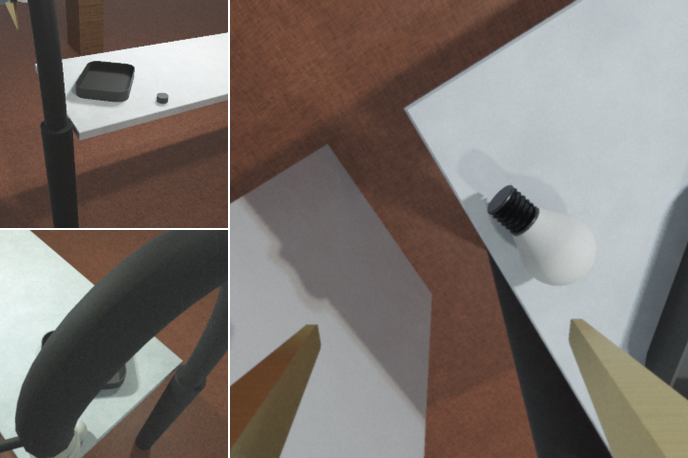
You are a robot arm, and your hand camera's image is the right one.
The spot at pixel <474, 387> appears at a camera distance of 133.4 centimeters.
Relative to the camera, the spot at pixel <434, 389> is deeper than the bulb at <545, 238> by 107.6 centimeters.
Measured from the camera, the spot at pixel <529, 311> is 33.2 centimeters away.
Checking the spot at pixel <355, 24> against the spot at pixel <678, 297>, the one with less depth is the spot at pixel <678, 297>.
